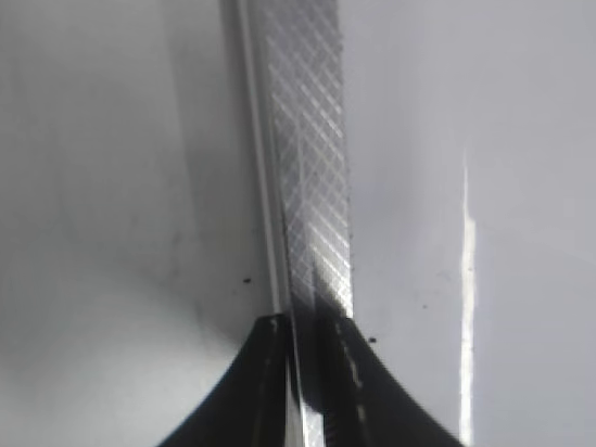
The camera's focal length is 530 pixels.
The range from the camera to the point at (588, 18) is 121 mm.
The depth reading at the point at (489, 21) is 114 mm.
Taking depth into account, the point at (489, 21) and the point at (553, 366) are 96 mm apart.
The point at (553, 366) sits 153 mm from the camera.
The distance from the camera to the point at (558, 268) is 142 mm.
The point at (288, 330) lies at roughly 117 mm from the camera.
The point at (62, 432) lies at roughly 117 mm from the camera.
